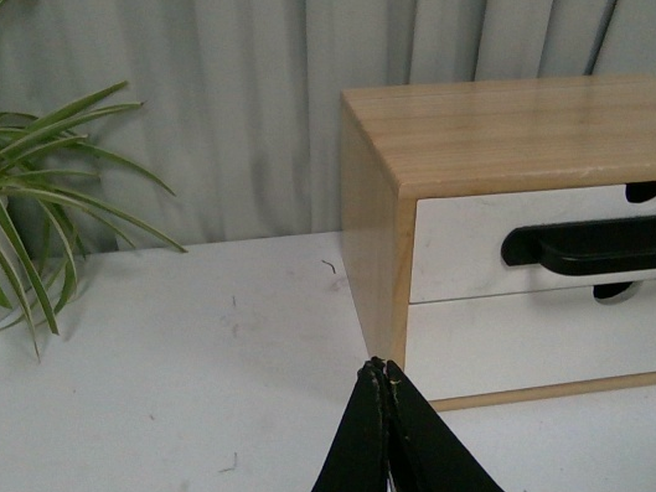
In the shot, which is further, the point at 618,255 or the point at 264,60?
the point at 264,60

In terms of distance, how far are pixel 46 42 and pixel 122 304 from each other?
0.891 feet

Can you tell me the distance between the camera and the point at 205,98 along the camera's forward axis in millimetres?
536

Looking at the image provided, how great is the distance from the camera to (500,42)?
1.725ft

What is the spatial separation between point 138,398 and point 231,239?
0.870 feet

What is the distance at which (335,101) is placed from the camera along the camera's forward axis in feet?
1.793

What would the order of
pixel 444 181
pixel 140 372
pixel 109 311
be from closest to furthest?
pixel 444 181 < pixel 140 372 < pixel 109 311

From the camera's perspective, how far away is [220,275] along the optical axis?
0.571 metres

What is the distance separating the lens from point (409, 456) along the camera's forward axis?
0.073 meters

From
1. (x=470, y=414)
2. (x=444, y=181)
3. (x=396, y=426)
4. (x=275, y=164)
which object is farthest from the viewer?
(x=275, y=164)

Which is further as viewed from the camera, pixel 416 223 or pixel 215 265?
pixel 215 265

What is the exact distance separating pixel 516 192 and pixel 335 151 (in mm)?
304

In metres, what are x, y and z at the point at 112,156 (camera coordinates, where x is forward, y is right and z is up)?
(0.542, -0.238, 0.098)

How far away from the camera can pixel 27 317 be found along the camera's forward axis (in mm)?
454

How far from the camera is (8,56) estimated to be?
1.588 ft

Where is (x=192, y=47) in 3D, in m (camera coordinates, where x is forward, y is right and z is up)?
(0.510, -0.140, 0.205)

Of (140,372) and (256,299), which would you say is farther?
(256,299)

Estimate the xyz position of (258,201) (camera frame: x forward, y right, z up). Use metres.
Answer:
(0.610, -0.085, 0.055)

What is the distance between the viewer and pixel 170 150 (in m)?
0.558

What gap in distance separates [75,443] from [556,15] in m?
0.610

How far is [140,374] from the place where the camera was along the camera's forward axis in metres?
0.432

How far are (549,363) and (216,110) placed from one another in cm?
41.2
